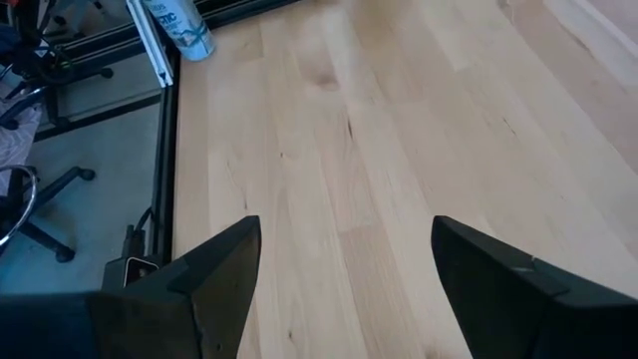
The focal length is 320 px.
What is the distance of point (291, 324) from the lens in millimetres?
299

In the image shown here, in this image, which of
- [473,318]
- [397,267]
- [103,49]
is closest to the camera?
[473,318]

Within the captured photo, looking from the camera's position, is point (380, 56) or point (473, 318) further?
point (380, 56)

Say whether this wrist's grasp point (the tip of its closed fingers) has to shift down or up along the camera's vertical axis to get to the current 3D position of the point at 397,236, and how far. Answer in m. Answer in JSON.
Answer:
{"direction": "down", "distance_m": 0.037}

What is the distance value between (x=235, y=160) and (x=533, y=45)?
1.286 feet

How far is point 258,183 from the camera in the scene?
0.382 metres

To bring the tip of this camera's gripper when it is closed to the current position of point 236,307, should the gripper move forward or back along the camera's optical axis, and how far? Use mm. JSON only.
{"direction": "back", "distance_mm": 29}

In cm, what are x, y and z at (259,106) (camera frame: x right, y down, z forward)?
(-8.0, -10.1, 44.3)

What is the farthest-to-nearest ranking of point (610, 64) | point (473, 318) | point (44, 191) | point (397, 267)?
1. point (44, 191)
2. point (610, 64)
3. point (397, 267)
4. point (473, 318)

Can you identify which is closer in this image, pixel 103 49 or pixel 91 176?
pixel 103 49

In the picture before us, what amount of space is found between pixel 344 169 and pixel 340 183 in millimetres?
19

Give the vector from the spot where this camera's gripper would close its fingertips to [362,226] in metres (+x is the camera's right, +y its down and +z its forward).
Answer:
(0.034, 0.029, 0.220)

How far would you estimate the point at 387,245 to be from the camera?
1.032ft

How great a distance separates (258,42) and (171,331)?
0.523 m

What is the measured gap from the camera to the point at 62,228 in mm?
1488

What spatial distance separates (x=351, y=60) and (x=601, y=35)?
0.295 meters

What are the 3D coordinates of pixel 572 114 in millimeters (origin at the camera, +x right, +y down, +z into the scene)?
(268, -70, 337)

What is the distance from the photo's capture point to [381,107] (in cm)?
39.6

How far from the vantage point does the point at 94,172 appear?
5.258ft

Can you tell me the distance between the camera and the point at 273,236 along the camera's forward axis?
0.346 m

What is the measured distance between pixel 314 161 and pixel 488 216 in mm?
191

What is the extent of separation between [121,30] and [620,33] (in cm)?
73.8

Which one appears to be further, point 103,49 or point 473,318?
point 103,49

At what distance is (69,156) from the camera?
1726mm

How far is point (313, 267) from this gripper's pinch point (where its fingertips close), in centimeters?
22.2

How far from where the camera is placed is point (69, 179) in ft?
5.127

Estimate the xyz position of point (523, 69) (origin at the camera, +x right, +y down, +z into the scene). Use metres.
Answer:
(0.242, -0.131, 0.377)
